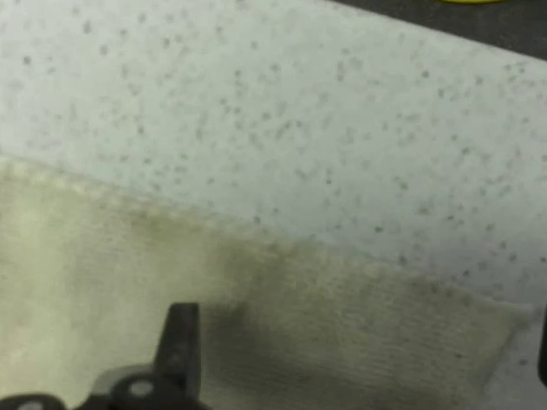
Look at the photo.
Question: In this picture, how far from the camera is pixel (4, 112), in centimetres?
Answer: 15.5 centimetres

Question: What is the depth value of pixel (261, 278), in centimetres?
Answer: 16.8 centimetres

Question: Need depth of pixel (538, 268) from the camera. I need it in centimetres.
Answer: 17.6 centimetres

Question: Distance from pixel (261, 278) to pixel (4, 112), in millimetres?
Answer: 77 millimetres

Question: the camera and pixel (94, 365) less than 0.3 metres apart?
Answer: Yes

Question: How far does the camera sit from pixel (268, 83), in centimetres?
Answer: 15.9 centimetres

